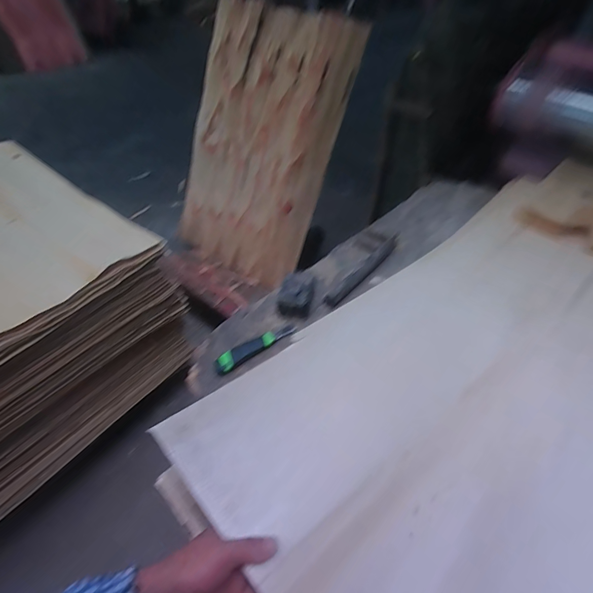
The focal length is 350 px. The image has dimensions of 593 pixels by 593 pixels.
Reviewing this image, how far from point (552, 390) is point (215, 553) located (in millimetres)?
618

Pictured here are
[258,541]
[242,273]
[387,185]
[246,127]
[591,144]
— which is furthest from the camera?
[242,273]

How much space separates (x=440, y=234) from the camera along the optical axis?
1033 mm

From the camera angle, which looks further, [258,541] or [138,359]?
[138,359]

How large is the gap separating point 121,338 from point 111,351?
0.175 ft

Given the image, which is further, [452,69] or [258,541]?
[452,69]

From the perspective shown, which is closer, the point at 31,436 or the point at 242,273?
the point at 31,436

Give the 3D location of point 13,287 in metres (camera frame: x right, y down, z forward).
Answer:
(-1.127, -0.037, 1.397)

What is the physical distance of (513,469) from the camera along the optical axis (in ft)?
1.68

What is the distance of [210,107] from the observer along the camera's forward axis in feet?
6.00

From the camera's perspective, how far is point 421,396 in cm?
57.0

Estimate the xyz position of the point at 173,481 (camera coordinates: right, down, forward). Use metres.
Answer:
(-0.172, 0.260, 0.492)

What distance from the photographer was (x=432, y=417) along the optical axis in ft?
1.78

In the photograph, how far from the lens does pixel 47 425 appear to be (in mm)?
1059

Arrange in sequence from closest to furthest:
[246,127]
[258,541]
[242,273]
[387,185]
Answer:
[258,541], [387,185], [246,127], [242,273]

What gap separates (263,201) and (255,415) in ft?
4.86

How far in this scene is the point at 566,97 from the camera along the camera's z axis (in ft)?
3.29

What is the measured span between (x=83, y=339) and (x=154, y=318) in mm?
233

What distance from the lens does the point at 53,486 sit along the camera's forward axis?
1.14 m

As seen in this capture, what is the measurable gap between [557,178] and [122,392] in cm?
157.0

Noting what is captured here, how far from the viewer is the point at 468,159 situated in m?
1.40

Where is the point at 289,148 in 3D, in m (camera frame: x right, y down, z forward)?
(-0.035, -0.706, 1.676)

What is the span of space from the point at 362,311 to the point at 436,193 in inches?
27.78
